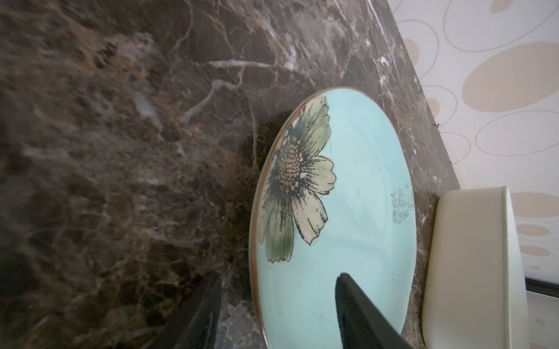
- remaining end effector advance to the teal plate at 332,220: 5.6 centimetres.
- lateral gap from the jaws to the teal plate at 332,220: Right 4.4 centimetres.
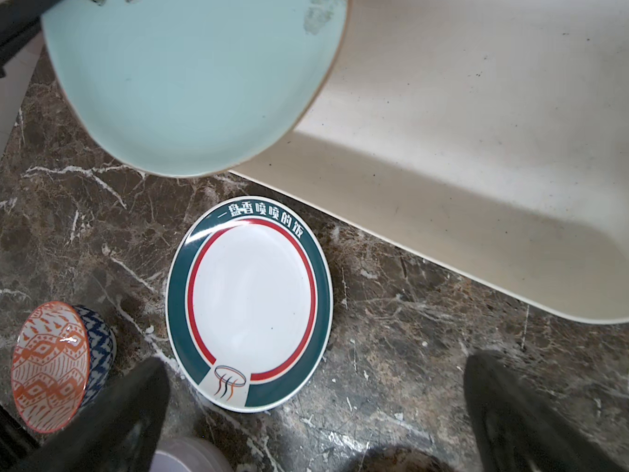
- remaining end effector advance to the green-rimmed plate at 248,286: 17.8 centimetres.
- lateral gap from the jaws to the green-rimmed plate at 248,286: Left 6.6 centimetres.
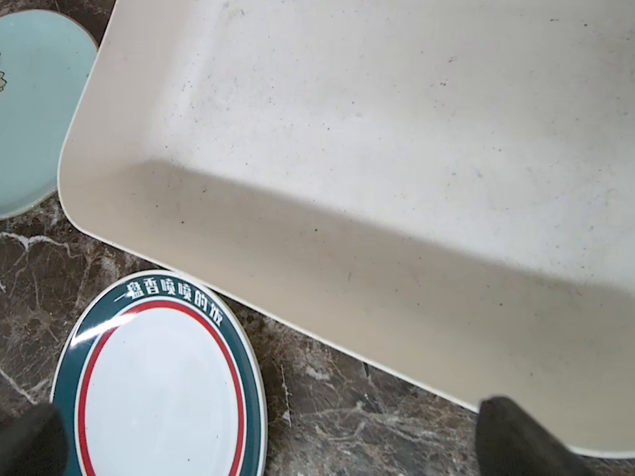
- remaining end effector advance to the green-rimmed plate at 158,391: 15.2 centimetres.
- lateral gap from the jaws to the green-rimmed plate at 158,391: Left 7.8 centimetres.
